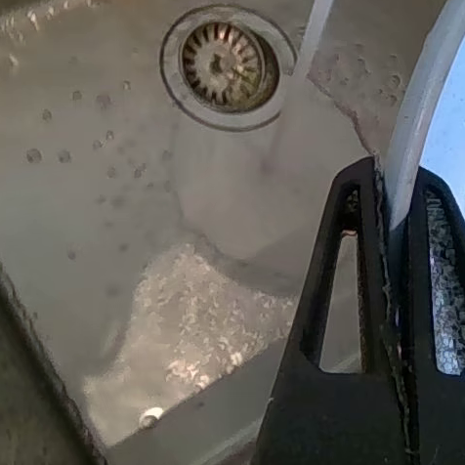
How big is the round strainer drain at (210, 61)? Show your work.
True span ~ 10.2 cm
Edge pixels: (162, 47), (278, 82)
Apparent span = sqrt((278 - 162)**2 + (82 - 47)**2) = 121 px
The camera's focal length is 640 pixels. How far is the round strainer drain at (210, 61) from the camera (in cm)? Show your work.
Depth = focal length * true span / apparent span = 640 * 10.2 / 121 = 54.0 cm
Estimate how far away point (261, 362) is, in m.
0.49
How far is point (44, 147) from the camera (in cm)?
48.4
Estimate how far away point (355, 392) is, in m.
0.08
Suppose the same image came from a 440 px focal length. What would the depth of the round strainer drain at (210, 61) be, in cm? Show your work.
Depth = focal length * true span / apparent span = 440 * 10.2 / 121 = 37.1 cm
